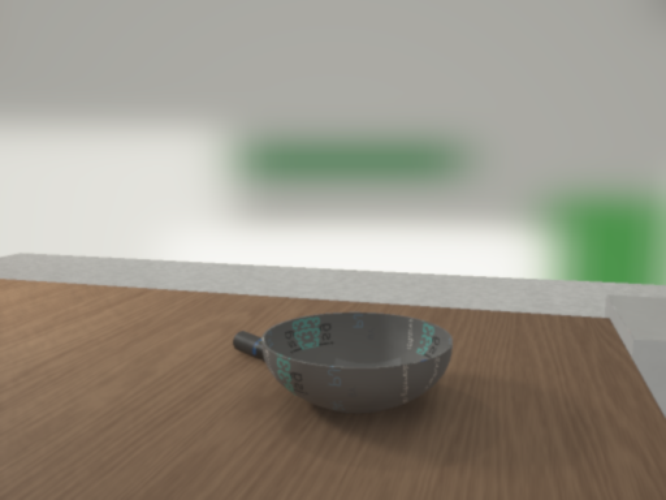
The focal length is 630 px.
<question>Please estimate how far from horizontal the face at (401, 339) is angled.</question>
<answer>around 64°</answer>
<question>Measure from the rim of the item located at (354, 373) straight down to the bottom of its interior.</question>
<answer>around 4.9 centimeters</answer>
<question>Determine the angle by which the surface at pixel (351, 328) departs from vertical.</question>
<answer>around 16°</answer>
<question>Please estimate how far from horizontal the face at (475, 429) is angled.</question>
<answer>around 0°</answer>
